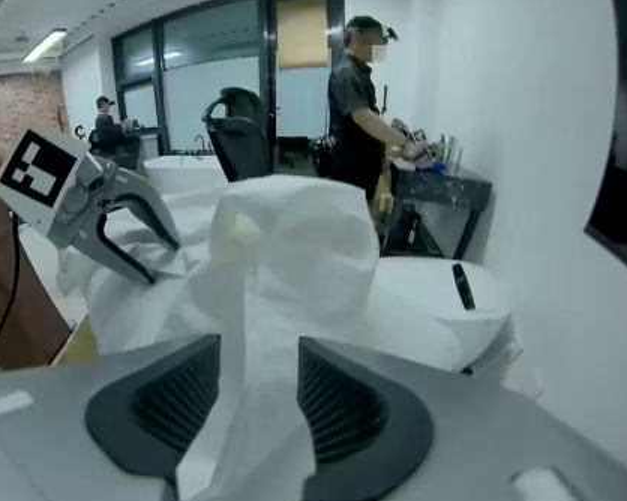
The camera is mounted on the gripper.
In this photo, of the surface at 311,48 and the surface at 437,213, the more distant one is the surface at 311,48.
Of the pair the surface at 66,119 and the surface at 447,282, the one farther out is the surface at 66,119.
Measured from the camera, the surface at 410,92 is 5.6 feet away.
